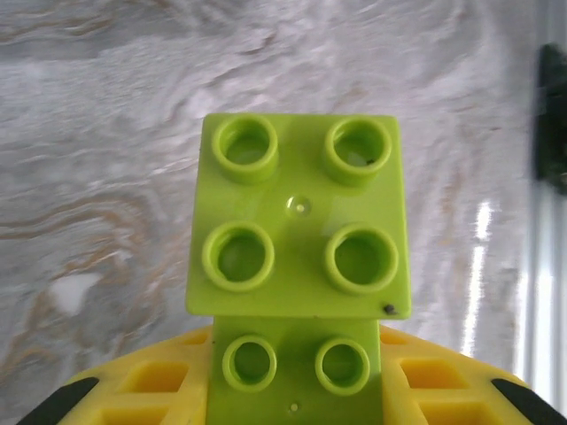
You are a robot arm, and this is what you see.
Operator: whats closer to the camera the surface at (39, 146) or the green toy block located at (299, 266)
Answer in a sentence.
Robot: The green toy block located at (299, 266) is in front.
